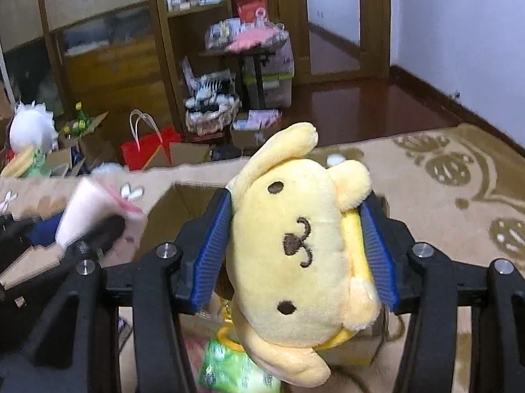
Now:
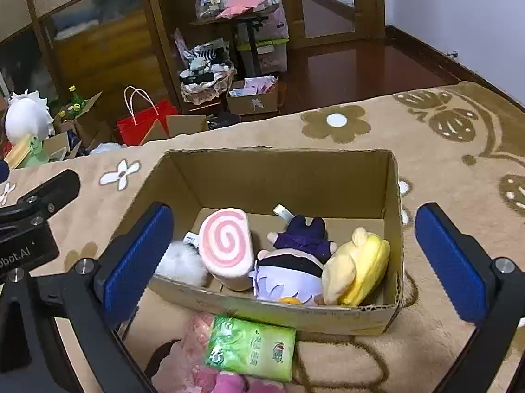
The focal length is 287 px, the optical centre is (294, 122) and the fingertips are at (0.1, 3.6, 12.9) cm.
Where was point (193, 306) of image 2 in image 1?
[190, 329]
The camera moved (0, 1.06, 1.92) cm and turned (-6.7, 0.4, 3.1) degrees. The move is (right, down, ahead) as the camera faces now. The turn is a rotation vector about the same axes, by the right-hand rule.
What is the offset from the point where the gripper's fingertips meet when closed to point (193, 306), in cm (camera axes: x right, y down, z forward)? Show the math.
In image 1: (190, 329)
Lens distortion: too large to triangulate
Depth by eye ≈ 22.9 cm
Right of the camera ≈ -10.1 cm
Down from the camera ≈ 18.4 cm
From the fingertips = (right, down, depth) - fingertips = (-10.1, 18.4, 22.9) - (0.1, 3.6, 12.9) = (-10.2, 14.8, 10.0) cm
Between the fingers? no
